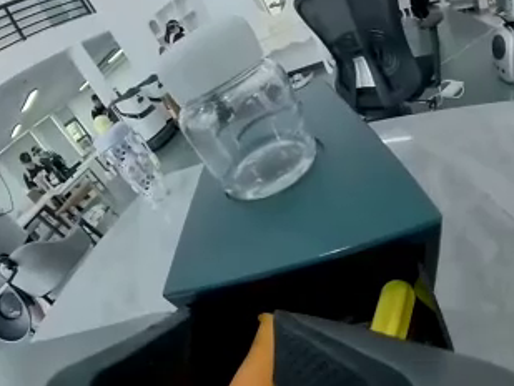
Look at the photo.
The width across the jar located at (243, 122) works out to 70 millimeters.
